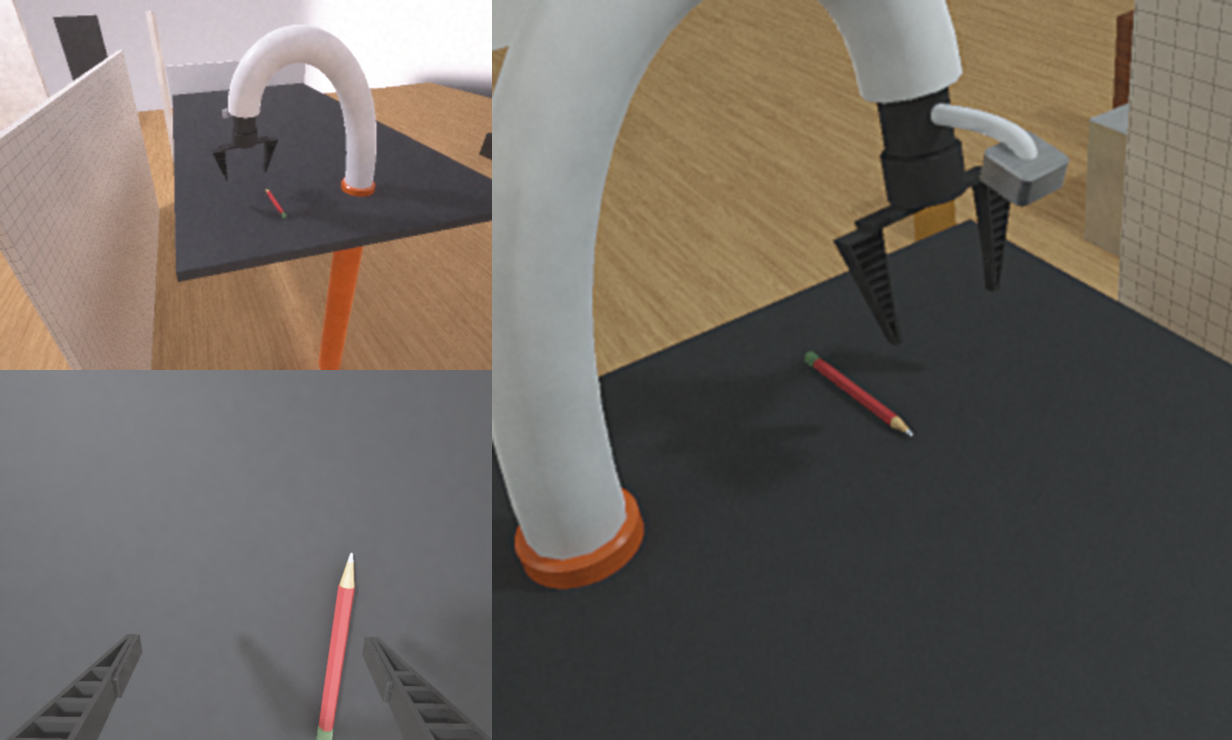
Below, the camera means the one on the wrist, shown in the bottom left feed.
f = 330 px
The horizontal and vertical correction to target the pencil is 5.8 cm to the right and 5.3 cm down.
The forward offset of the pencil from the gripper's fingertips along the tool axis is 5.9 cm.
